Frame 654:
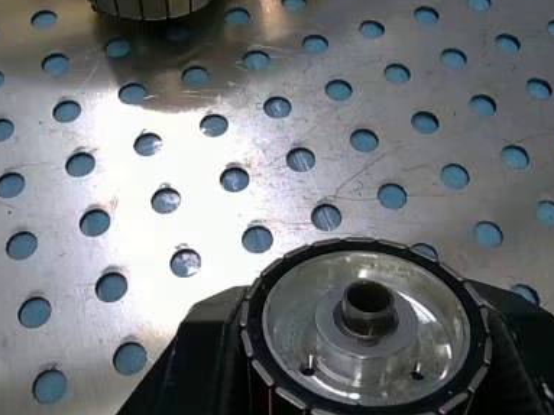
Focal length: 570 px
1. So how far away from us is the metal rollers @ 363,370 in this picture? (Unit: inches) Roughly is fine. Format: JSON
{"estimate_in": 3}
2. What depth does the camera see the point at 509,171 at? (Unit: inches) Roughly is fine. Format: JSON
{"estimate_in": 5}
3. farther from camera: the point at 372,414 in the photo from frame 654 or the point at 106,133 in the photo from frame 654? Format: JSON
{"estimate": "point at 106,133 in the photo from frame 654"}
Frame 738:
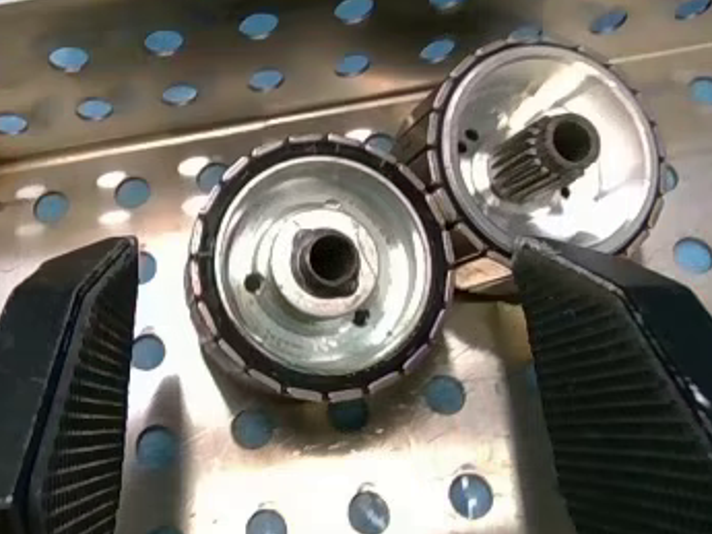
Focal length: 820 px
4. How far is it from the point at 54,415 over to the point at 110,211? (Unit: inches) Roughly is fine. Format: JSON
{"estimate_in": 3}
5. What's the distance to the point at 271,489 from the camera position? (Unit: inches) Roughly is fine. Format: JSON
{"estimate_in": 5}
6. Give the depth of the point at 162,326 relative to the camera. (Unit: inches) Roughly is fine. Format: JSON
{"estimate_in": 5}
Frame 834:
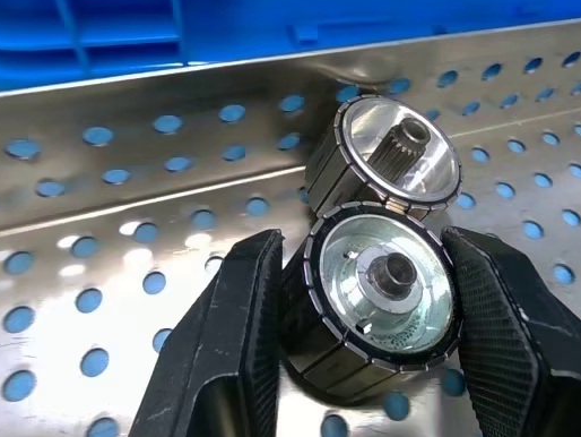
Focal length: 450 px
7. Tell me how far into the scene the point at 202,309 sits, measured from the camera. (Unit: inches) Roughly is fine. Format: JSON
{"estimate_in": 3}
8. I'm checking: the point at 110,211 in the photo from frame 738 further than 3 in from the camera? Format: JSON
{"estimate": true}
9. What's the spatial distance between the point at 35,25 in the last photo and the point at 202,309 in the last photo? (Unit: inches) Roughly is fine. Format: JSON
{"estimate_in": 3}
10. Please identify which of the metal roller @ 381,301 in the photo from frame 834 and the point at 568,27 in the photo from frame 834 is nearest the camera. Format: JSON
{"estimate": "metal roller @ 381,301 in the photo from frame 834"}
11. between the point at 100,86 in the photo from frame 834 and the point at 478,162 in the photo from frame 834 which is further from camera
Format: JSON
{"estimate": "point at 478,162 in the photo from frame 834"}
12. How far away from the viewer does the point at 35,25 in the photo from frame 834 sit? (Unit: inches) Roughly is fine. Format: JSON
{"estimate_in": 4}
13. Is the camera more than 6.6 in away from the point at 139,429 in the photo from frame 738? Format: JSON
{"estimate": false}
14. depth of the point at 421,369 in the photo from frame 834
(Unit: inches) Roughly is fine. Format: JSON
{"estimate_in": 3}
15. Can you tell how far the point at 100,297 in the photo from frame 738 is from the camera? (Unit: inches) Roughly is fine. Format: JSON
{"estimate_in": 3}
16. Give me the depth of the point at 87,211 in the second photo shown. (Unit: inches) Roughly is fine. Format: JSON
{"estimate_in": 5}
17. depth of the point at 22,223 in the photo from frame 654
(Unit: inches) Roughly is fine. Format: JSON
{"estimate_in": 5}
